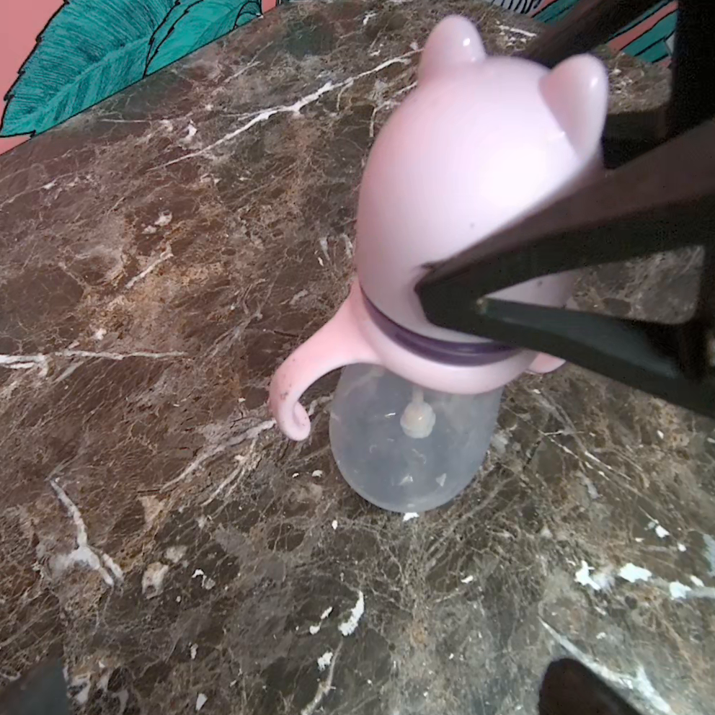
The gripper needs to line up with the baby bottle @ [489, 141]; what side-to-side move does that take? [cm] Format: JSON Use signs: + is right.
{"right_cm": 4.3}

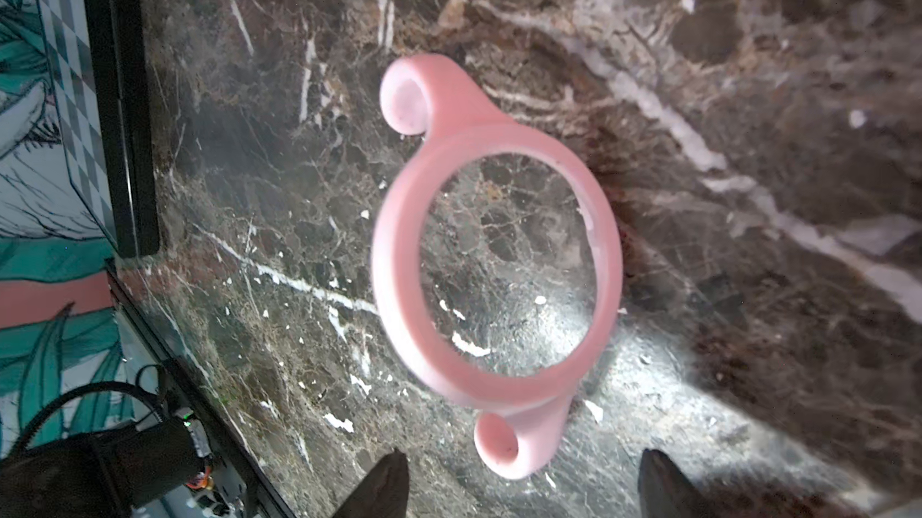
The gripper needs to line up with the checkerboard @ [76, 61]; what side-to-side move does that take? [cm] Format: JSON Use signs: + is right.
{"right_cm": -34.8}

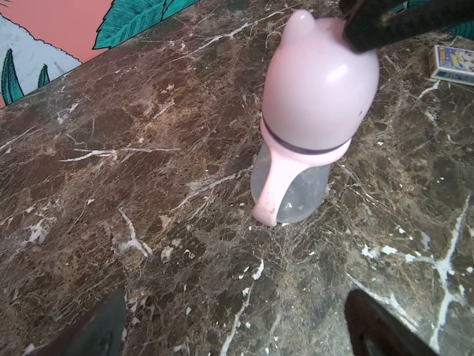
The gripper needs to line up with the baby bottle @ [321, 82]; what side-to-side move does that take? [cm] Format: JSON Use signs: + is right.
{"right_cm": 4.5}

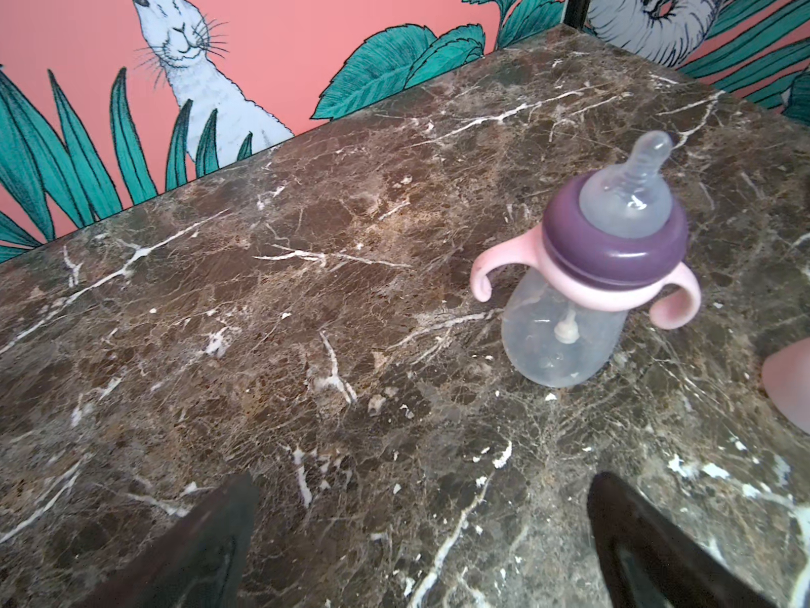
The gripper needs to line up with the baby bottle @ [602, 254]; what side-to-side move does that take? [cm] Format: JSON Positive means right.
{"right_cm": 8.6}

